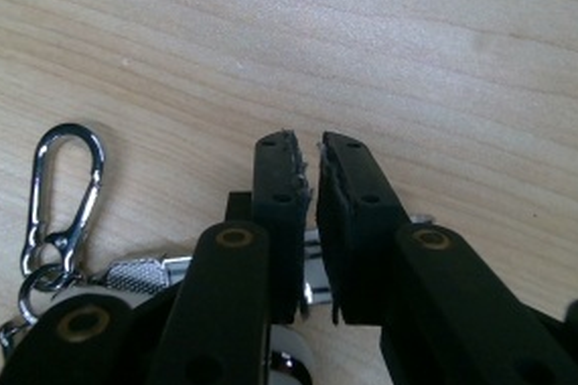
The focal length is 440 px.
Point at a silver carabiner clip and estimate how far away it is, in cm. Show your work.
Pixel: (67, 240)
Endpoints: (50, 288), (74, 124)
Apparent size = sqrt((74 - 50)**2 + (288 - 124)**2) = 166 px
Physical size ~ 4.6 cm
Depth = focal length * physical size / apparent size = 440 * 4.6 / 166 = 12.2 cm
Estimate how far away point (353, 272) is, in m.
0.079
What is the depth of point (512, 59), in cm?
13.2
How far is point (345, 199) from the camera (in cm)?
8.3
